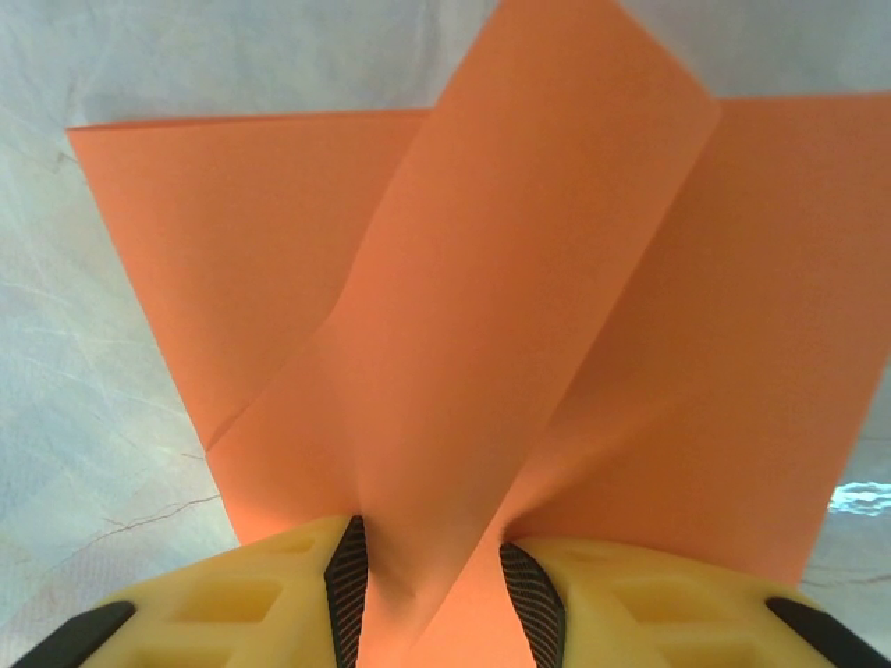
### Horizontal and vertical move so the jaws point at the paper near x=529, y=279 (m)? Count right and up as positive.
[+0.008, +0.052]

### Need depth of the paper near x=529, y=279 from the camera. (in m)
0.060

